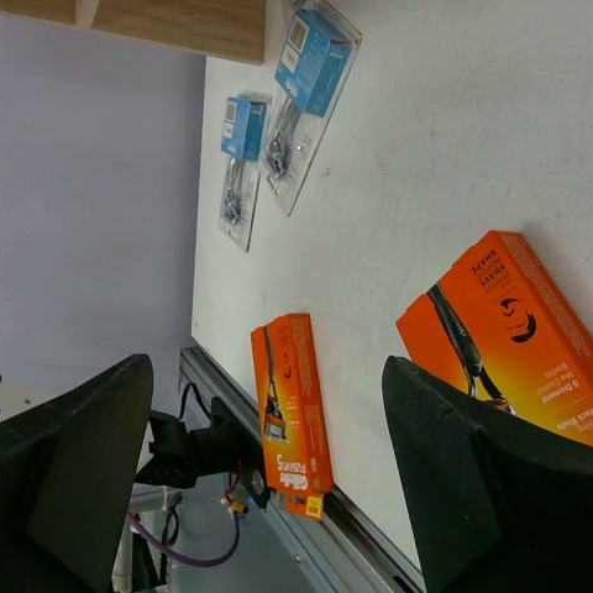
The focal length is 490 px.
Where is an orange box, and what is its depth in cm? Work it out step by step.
Pixel: (283, 345)
Endpoints: (277, 319), (305, 514)
Apparent size = √((305 − 277)² + (514 − 319)²) = 197 px
Real size ≈ 19.6 cm
Distance from the camera = focal length × real size / apparent size = 490 × 19.6 / 197 = 48.8 cm
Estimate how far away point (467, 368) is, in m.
0.29
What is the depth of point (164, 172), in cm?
83.3
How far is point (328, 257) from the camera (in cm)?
46.8
